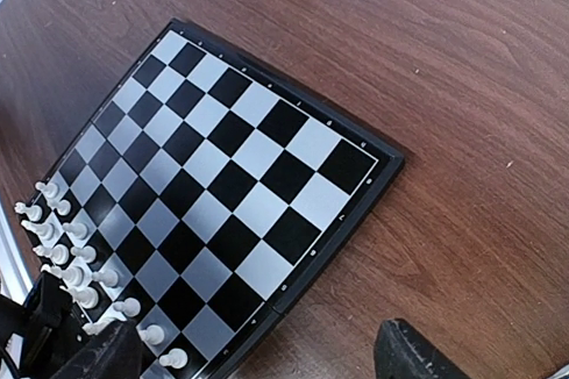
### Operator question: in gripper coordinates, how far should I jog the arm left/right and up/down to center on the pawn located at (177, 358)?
Go 57 mm left and 170 mm down.

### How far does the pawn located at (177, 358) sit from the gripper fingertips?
Around 209 mm, I'd say.

